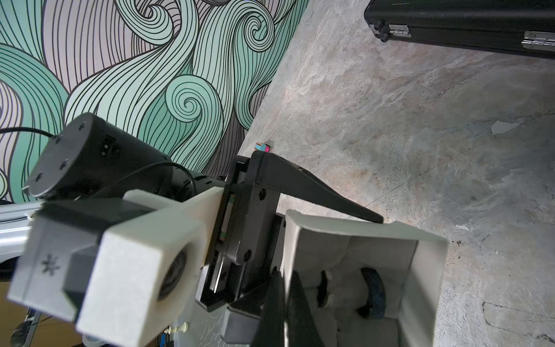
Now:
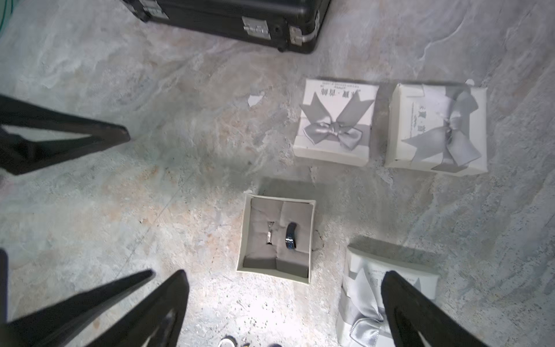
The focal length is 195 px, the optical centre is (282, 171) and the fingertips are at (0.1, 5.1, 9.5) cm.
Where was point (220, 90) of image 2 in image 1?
[452, 110]
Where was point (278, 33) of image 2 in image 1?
out of view
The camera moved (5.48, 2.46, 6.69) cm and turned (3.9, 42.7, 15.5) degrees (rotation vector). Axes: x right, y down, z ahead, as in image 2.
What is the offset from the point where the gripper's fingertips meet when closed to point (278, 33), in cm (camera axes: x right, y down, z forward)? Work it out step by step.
Same point in image 1: out of view, so can't triangulate
Estimated depth ≈ 22.9 cm
Right of the camera ≈ -0.5 cm
Down from the camera ≈ -15.1 cm
Offset = (right, down, depth) − fingertips = (-0.5, -15.1, 22.9) − (0.1, 5.1, 9.5) = (-0.6, -20.2, 13.4) cm
Between the fingers? no
